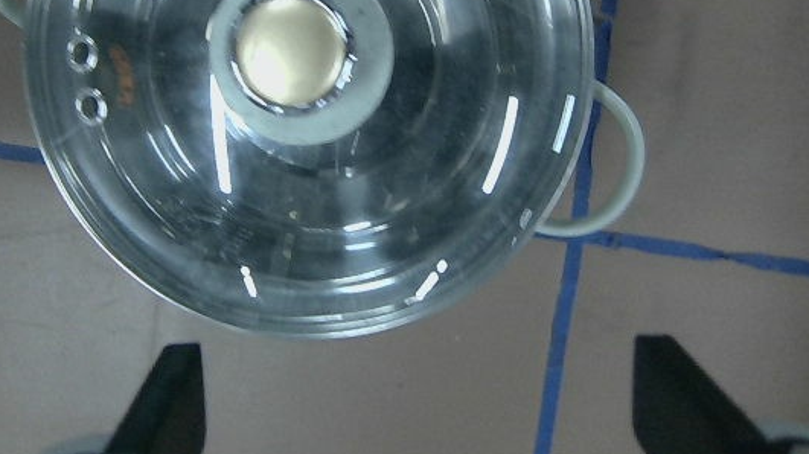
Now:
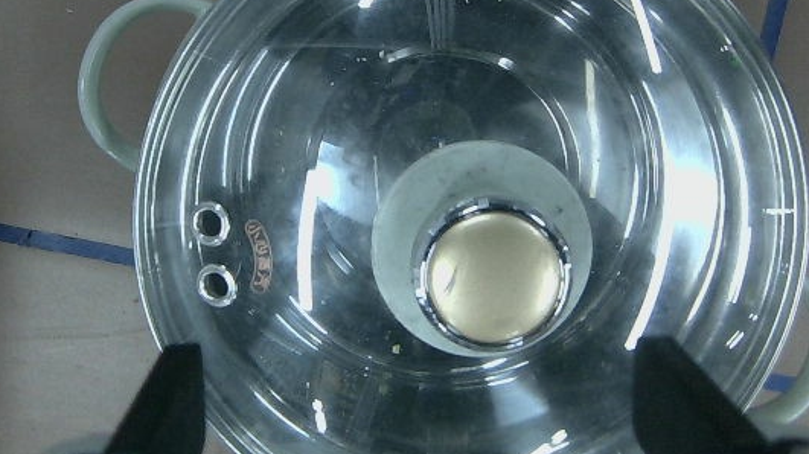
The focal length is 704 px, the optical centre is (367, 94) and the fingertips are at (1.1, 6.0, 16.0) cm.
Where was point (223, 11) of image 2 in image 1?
out of view
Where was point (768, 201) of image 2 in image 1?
[552, 8]
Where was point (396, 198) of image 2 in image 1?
[224, 1]
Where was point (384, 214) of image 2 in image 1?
[219, 20]
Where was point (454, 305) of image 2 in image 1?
[258, 71]
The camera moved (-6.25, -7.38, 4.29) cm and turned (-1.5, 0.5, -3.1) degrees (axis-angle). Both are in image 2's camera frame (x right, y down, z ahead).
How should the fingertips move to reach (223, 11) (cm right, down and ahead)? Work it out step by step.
Same point in image 1: out of view, so can't triangulate
Depth ≈ 25.3 cm
Right of the camera = (x - centre x) × depth / focal length = (223 - 367) × 25.3 / 704 = -5.2 cm
Down from the camera = (y - centre y) × depth / focal length = (11 - 94) × 25.3 / 704 = -3.0 cm
Offset = (right, down, depth) - fingertips = (-5.2, -3.0, 25.3) - (1.1, 6.0, 16.0) = (-6.3, -9.0, 9.3) cm
Would closing now pinch that exact spot? no
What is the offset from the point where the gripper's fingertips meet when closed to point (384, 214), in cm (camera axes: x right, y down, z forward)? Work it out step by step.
Same point in image 1: (219, 20)
Lens distortion: small
Without the rotation = (219, 20) rotated by (1.5, -0.5, 3.1) degrees = (217, -7)
Disparity in y = -7 - 214 = -221 px
Pixels from centre = -7 - 94 = -101 px
Depth = (focal length × move down - pixels from centre × move ahead) / disparity = (704 × (-7.38) - (-101) × 4.29) / (-221) = (-5195.52 - (-433.29)) / (-221) = -4762.23 / (-221) = 21.5 cm
Right of the camera = (x - centre x) × depth / focal length = (384 - 367) × 21.5 / 704 = 0.5 cm
Down from the camera = (y - centre y) × depth / focal length = (214 - 94) × 21.5 / 704 = 3.7 cm
Offset = (right, down, depth) - fingertips = (0.5, 3.7, 21.5) - (1.1, 6.0, 16.0) = (-0.6, -2.3, 5.5) cm
Would closing now pinch that exact spot? no
